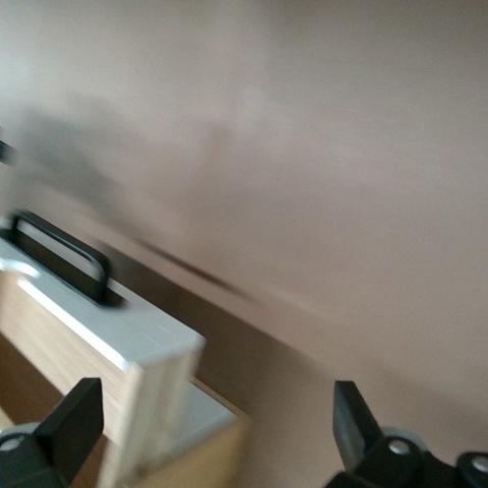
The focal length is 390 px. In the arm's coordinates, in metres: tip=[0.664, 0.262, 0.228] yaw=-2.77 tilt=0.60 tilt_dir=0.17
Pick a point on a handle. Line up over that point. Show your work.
Handle: pixel (99, 294)
Going straight down, the gripper lands at: (370, 310)
Offset right in the image ≈ -0.192 m
Offset up in the image ≈ 0.020 m
Image right, in the arm's axes = (cos(yaw), sin(yaw)) = (cos(-2.77), sin(-2.77)) = (-0.932, -0.363)
Image up, in the arm's axes = (-sin(yaw), cos(yaw)) = (0.363, -0.932)
Move = offset right × image right + offset up × image up = -0.192 × (-0.932, -0.363) + 0.020 × (0.363, -0.932) = (0.186, 0.051) m
New position = tip + move = (0.664, 0.262) + (0.186, 0.051) = (0.850, 0.313) m
Length of the move = √(0.186² + 0.051²) = 0.193 m
Already lined up (within 0.02 m)? 0.193 ≥ 0.02, so no
